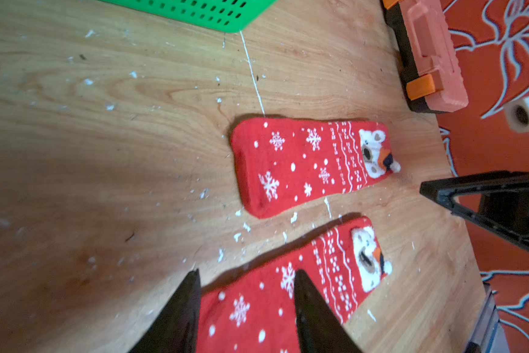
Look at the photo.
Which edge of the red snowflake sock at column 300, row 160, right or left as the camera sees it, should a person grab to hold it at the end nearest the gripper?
left
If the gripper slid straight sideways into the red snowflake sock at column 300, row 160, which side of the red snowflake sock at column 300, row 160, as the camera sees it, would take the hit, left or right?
left
